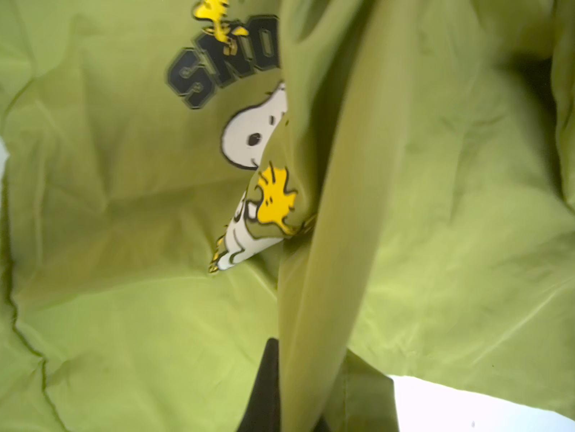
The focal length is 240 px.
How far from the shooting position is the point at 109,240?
0.662ft

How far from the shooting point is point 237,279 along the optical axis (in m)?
0.201

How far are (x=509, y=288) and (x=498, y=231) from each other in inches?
1.69

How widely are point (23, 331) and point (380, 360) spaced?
0.299m

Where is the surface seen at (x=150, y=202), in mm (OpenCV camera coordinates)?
(-118, -11, 205)

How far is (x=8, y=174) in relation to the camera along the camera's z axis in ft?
0.653

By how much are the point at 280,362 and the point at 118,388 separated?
21.3 cm

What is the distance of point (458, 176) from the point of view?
18.6 centimetres

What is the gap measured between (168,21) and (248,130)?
0.104 metres

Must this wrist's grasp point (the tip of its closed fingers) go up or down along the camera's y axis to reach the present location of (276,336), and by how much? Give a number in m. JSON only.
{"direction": "down", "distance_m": 0.043}

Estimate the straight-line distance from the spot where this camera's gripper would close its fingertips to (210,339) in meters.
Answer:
0.135

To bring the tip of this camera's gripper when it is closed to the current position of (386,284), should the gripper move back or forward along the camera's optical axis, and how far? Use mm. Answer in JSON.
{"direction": "forward", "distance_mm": 97}

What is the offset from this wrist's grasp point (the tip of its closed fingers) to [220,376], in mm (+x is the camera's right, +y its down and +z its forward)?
(-56, 78, 112)

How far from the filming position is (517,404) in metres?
0.194

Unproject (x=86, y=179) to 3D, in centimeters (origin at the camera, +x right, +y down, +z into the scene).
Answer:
(-17.1, -2.9, 20.2)

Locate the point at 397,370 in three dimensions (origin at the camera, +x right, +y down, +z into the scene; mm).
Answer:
(90, 119, 199)

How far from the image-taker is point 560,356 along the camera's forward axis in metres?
0.191

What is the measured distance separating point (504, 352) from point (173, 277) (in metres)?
0.274

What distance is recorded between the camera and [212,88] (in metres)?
0.203

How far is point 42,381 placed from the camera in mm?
202

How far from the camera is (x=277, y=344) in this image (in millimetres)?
88

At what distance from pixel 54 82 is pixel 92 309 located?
180 millimetres
